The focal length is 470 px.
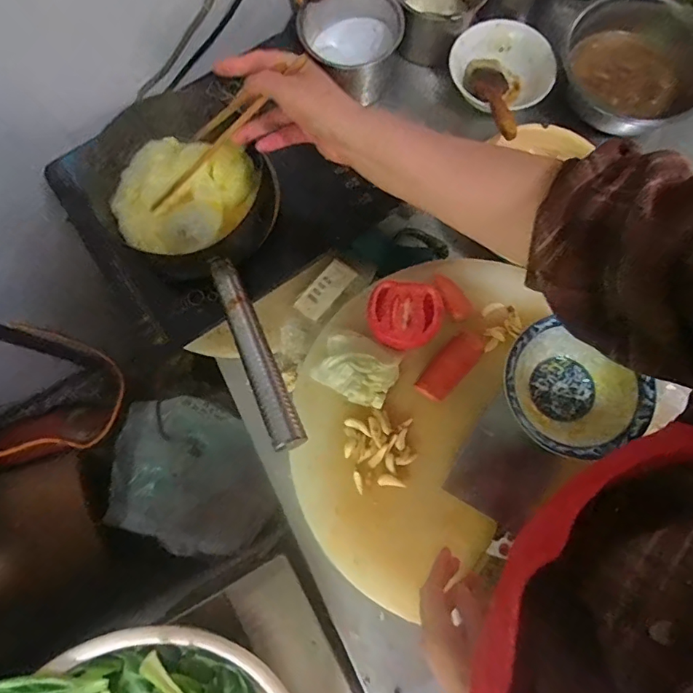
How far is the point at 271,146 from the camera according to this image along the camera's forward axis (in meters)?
0.42

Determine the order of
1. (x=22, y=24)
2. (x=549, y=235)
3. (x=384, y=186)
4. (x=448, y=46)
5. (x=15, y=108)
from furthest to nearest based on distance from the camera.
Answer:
(x=448, y=46) > (x=15, y=108) > (x=22, y=24) > (x=384, y=186) > (x=549, y=235)

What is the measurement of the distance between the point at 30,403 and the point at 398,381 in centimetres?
124.1

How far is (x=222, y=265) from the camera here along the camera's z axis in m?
0.50

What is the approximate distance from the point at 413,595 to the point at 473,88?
0.63 metres

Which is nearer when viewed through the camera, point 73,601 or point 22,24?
point 22,24

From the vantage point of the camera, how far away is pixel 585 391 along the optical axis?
533 millimetres

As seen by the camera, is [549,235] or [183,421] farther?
[183,421]

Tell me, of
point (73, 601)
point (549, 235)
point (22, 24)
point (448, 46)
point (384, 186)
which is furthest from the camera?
point (73, 601)

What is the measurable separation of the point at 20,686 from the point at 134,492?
0.59 metres

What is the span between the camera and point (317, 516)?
51.9 centimetres

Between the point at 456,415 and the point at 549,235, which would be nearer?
the point at 549,235

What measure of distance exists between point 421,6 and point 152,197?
499 mm

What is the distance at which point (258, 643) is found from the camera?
0.55 meters

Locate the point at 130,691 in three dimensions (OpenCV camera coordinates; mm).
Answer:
(-206, 328, 452)

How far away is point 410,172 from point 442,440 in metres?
0.30

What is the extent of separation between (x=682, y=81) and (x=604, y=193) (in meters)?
0.58

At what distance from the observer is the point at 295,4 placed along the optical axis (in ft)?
2.00

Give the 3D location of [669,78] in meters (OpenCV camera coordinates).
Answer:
(0.449, -0.373, 0.661)

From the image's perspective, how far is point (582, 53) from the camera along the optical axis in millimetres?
673

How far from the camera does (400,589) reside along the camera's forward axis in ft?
1.63

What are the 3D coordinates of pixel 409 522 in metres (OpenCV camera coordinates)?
(0.068, 0.189, 0.511)

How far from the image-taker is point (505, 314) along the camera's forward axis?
0.56 meters
